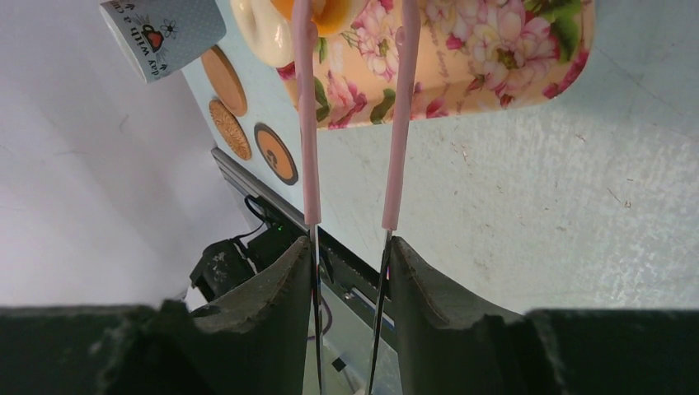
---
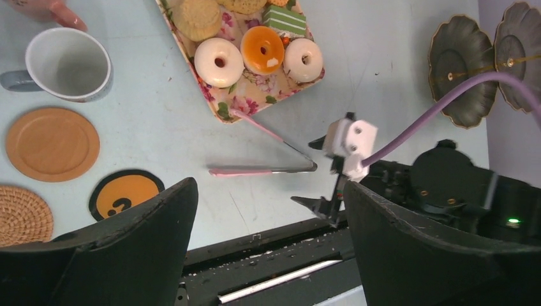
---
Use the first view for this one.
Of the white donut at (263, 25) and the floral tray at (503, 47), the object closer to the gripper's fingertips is the floral tray.
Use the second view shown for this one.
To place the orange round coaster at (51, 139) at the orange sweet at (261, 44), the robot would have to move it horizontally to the right in the image.
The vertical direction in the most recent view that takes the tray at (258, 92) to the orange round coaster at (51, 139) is down.
